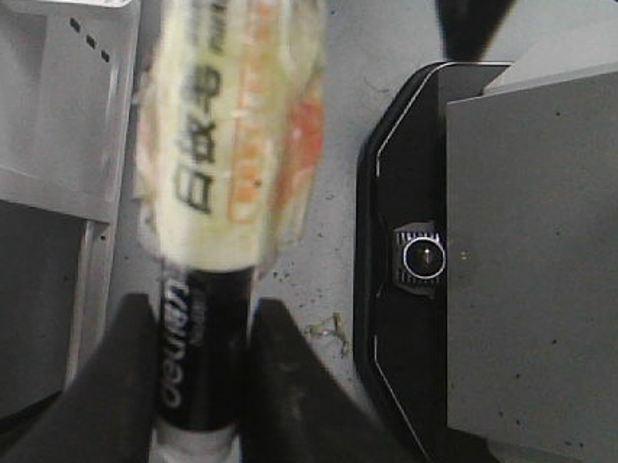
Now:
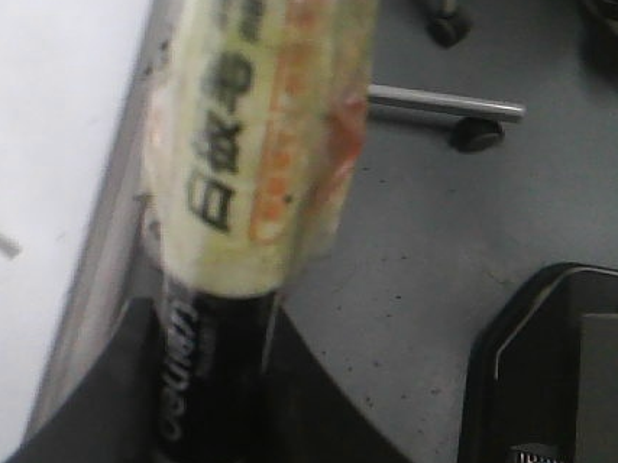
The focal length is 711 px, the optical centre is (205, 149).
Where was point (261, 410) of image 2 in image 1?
on the gripper
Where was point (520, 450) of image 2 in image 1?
[401, 231]
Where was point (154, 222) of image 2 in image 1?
moved
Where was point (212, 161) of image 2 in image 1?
moved
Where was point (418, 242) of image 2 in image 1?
hidden
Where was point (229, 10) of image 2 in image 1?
moved
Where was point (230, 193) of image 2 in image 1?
moved
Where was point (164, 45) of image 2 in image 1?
moved
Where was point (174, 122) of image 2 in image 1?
moved
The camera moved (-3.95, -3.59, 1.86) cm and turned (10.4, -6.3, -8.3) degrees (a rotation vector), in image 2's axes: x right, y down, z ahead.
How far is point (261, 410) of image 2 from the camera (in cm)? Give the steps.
Match in image 1: it moves with the camera, so can't triangulate
Depth by eye ≈ 8.9 cm
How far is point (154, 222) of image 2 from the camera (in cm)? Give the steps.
Match in image 1: it moved, so can't triangulate
Depth by eye ≈ 8.9 cm
